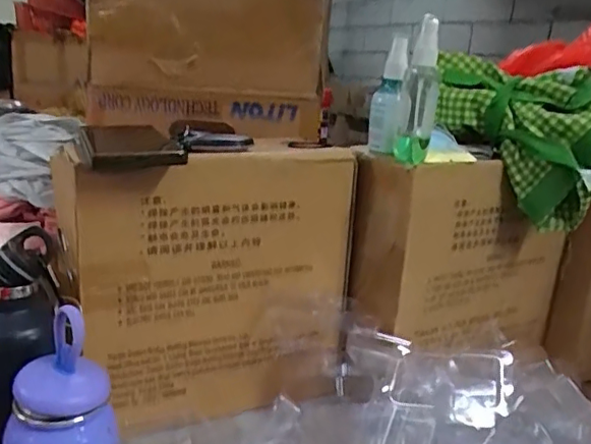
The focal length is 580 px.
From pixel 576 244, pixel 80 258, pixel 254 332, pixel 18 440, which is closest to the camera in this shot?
pixel 18 440

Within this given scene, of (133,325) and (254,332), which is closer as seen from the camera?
(133,325)

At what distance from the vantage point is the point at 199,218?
537 mm

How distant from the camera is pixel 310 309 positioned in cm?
61.6

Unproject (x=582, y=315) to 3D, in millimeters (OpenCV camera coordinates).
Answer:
(353, 115, 735)

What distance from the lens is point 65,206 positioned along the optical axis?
2.047 feet

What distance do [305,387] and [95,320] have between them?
8.96 inches

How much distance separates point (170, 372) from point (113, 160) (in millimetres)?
224

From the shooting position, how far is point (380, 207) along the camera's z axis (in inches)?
24.12

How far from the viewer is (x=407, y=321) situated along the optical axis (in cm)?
60.9

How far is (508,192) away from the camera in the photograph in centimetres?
64.0

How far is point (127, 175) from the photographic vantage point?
0.480 meters

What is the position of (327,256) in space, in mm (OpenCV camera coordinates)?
(33, 35, 607)

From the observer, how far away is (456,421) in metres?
0.457

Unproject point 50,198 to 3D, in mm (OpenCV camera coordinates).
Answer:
(-258, -25, 599)

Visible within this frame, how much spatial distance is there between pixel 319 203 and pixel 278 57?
35.8 cm

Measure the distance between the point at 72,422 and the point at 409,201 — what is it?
35.4 cm

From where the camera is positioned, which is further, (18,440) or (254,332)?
(254,332)

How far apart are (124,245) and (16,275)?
4.56 inches

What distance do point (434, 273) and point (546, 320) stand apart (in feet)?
0.766

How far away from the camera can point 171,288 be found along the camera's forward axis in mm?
541

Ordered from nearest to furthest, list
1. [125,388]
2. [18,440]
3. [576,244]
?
[18,440]
[125,388]
[576,244]

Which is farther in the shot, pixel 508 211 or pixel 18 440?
pixel 508 211
